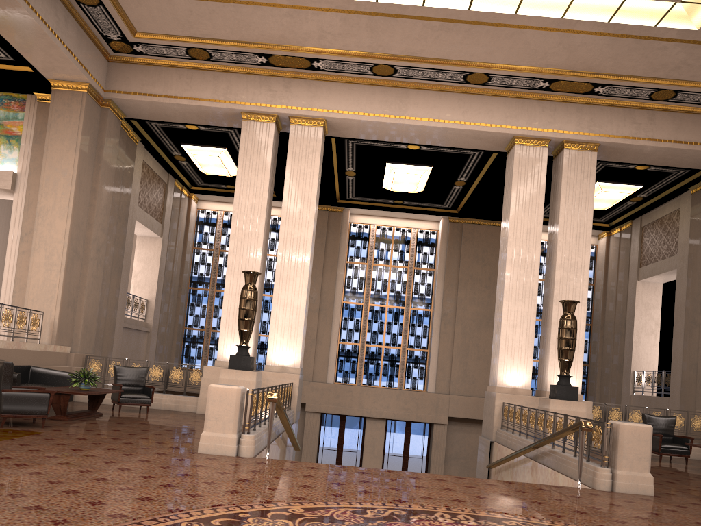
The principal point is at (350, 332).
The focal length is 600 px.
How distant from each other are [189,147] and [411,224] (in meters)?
7.74

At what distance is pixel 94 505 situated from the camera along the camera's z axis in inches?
167

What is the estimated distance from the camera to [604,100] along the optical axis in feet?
41.2

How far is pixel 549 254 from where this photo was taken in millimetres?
13043

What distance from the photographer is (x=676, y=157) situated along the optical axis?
13.0 metres

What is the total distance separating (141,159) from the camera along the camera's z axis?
1526 centimetres

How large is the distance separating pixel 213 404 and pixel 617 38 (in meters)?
9.30

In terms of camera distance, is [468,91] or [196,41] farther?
[468,91]

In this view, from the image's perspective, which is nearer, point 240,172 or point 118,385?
point 118,385

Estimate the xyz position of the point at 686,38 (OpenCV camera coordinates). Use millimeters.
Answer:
(5748, -5035, 10324)

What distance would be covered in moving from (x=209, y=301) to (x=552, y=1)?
1359 centimetres

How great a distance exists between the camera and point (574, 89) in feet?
40.2

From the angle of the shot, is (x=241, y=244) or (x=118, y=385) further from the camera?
(x=241, y=244)

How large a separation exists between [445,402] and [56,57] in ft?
44.0

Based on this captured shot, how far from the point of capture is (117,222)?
46.3 feet

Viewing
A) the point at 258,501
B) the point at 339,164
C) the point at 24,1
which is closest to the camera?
the point at 258,501

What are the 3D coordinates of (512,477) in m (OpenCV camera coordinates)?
(2.81, 2.51, 10.45)

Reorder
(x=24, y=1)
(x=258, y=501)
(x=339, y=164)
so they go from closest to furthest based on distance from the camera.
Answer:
1. (x=258, y=501)
2. (x=24, y=1)
3. (x=339, y=164)

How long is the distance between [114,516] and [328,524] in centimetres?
146

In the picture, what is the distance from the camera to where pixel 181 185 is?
61.0ft

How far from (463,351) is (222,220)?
29.4 ft

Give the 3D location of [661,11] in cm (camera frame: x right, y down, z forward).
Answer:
(500, -514, 969)

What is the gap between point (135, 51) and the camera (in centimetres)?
1235
